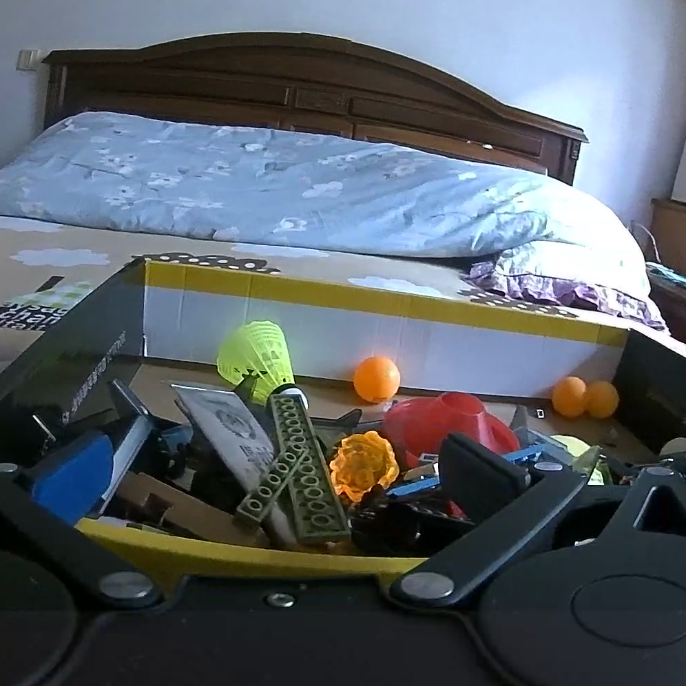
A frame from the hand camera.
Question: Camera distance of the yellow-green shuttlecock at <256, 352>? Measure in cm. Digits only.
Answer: 39.6

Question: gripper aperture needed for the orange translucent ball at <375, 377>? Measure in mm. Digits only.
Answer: 40

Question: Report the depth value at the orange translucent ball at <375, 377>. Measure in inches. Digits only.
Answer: 16.6

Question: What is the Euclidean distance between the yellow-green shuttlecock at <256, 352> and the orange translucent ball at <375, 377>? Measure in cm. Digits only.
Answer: 10.4

